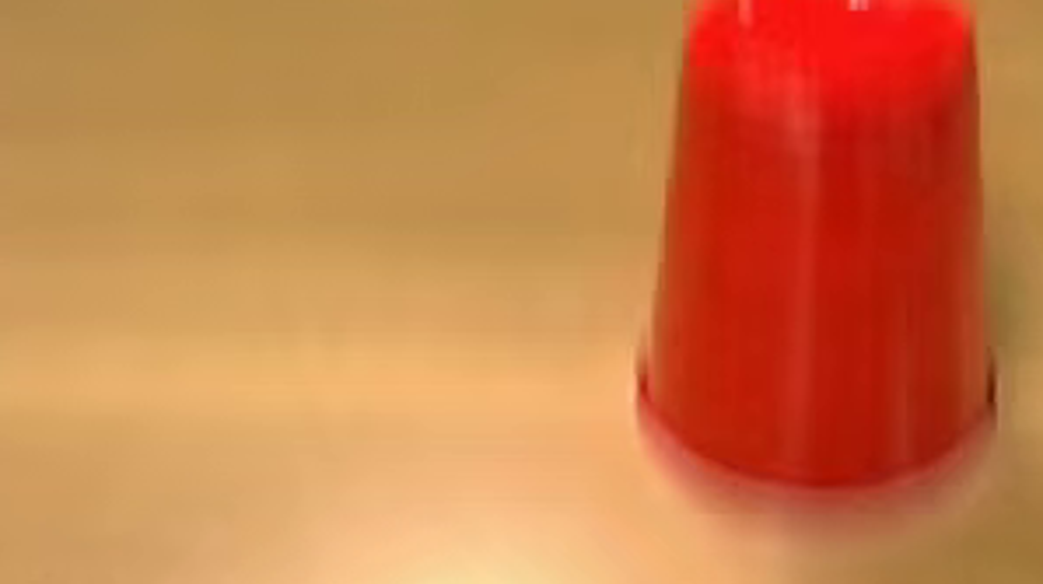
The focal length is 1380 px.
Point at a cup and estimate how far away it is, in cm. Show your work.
Location: (817, 358)
Edge pixels: (666, 209), (978, 209)
Apparent size = 978 - 666 = 312 px
True size ≈ 6.9 cm
Depth = focal length × true size / apparent size = 1380 × 6.9 / 312 = 30.5 cm
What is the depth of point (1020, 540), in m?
0.325
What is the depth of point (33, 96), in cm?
48.1
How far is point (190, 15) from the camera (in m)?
0.521
